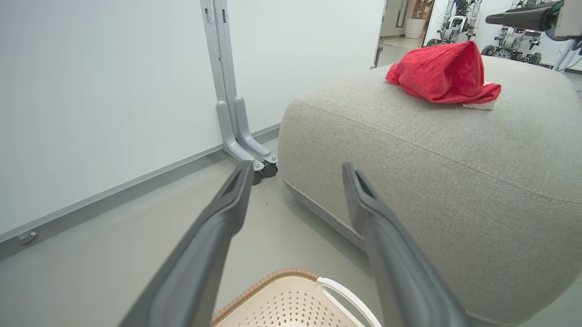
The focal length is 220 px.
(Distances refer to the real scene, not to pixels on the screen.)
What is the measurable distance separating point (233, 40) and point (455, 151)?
66.1cm

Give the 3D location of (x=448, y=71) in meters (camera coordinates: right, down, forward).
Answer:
(0.252, -0.136, 0.348)

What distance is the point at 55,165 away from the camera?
0.492 metres

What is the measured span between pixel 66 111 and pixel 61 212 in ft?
0.875

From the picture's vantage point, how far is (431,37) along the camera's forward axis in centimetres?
332.9

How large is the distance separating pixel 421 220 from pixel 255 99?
0.674 meters

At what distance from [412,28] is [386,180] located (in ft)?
17.260

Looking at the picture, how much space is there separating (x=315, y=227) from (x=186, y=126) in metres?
0.495

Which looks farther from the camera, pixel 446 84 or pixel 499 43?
pixel 499 43

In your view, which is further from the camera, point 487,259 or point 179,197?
point 179,197

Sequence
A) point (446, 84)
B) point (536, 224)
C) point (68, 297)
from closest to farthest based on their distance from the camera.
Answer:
point (536, 224) < point (446, 84) < point (68, 297)

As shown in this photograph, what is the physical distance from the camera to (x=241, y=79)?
756 mm

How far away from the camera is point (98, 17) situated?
45.0 cm

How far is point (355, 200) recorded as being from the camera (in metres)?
0.088

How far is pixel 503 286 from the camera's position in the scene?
27.7 cm

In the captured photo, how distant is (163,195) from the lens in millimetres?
692

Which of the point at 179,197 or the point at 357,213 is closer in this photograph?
the point at 357,213

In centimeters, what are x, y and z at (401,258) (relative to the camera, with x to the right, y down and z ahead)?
(3.2, 2.9, 6.3)

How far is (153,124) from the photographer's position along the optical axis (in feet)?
2.025

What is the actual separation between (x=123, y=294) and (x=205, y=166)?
1.480ft

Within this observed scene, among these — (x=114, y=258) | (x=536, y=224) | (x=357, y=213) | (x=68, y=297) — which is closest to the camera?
(x=357, y=213)

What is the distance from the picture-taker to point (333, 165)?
0.428 meters

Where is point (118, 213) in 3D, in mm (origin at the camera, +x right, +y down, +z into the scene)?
(-500, 165, 628)
